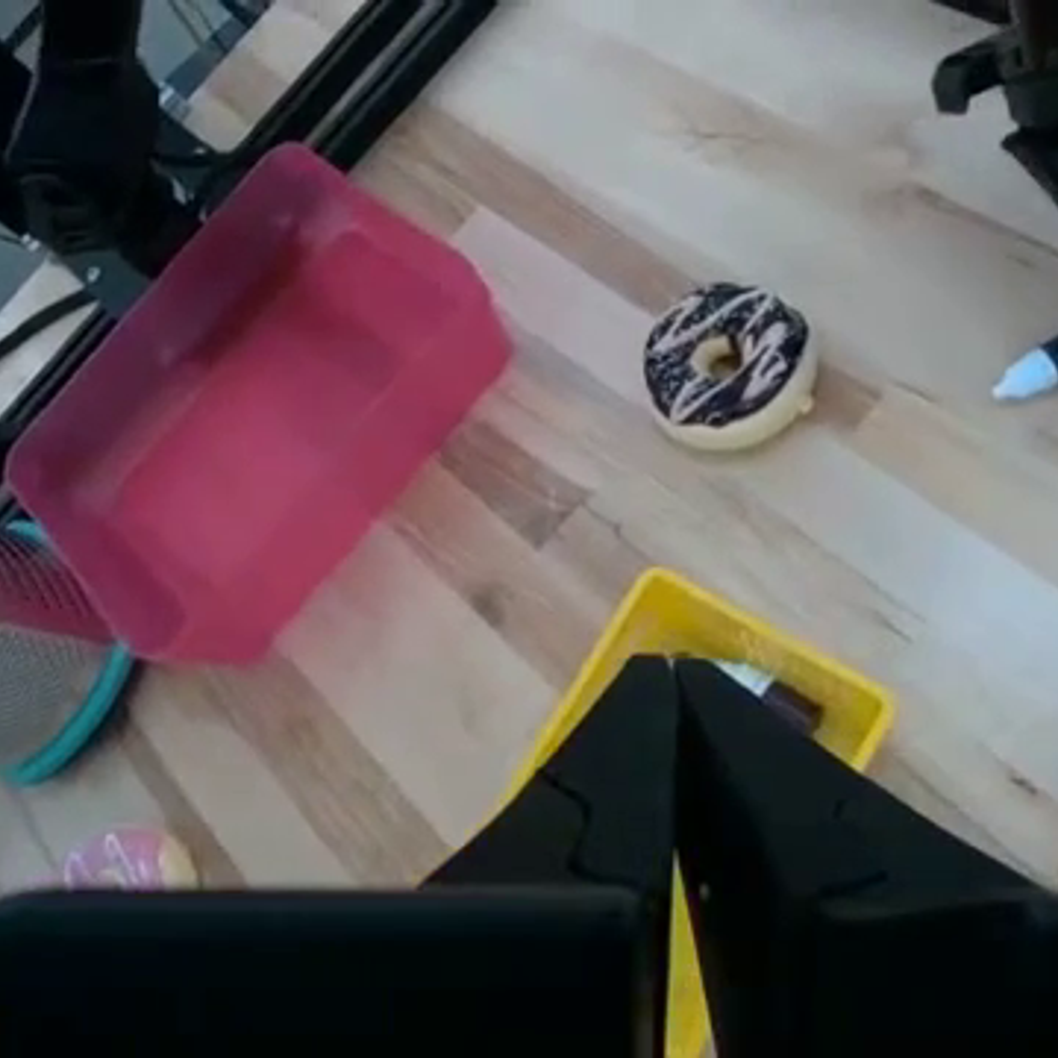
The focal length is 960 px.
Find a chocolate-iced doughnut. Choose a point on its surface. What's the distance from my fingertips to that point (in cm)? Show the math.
Where the fingertips would meet: at (675, 698), depth ≈ 10.9 cm
Chocolate-iced doughnut: at (730, 342), depth ≈ 44.8 cm
Ahead = object depth - fingertip depth = 44.8 - 10.9 = 33.9 cm
Right of the fingertips ≈ 5.9 cm
Down from the fingertips ≈ -10.9 cm
Straight-line distance = √(ahead² + right² + down²) = √(33.9² + 5.9² + (-10.9)²) = 36.1 cm
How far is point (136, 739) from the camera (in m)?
0.53
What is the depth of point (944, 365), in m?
0.44
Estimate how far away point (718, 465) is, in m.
0.46
